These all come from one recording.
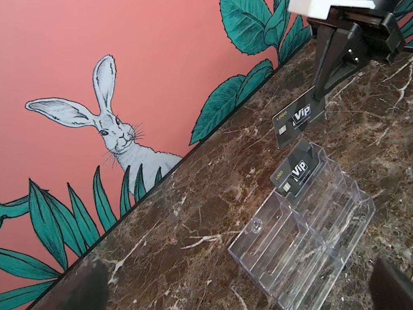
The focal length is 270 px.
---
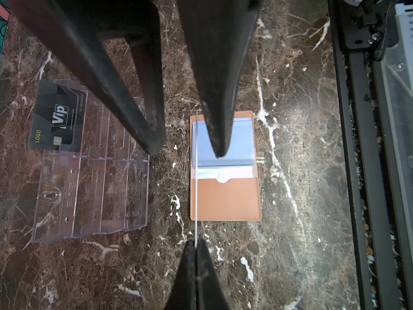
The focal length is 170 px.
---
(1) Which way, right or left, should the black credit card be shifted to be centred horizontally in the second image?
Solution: right
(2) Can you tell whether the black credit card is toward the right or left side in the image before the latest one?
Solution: right
